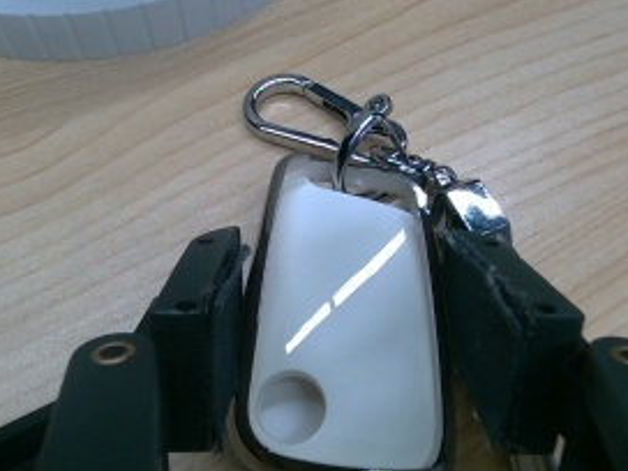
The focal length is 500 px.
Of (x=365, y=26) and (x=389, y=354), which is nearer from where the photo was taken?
(x=389, y=354)

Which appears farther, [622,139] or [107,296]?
[622,139]

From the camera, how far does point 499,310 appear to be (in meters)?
0.08

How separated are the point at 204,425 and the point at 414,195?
0.196ft

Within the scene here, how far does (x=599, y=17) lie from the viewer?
16.3cm

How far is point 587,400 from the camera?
0.07m

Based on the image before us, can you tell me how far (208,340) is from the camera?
7.1 cm

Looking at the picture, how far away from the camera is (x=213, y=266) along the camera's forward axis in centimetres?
8.2

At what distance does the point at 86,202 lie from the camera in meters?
0.12

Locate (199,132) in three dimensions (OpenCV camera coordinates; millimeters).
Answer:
(-31, -28, 136)

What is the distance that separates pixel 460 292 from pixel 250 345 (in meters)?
0.04

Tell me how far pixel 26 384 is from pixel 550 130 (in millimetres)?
144

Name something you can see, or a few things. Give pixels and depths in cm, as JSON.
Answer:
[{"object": "white key fob", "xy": [340, 333], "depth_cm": 8.4}, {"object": "silver carabiner clip", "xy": [301, 111], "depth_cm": 14.0}]

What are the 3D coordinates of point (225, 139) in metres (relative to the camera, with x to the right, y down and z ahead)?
(-0.024, -0.026, 0.135)

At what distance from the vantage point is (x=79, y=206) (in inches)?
4.84

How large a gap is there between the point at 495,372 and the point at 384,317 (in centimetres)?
1.9

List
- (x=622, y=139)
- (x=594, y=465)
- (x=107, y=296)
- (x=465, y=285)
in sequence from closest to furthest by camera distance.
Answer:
(x=594, y=465) < (x=465, y=285) < (x=107, y=296) < (x=622, y=139)

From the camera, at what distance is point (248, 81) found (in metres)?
0.14
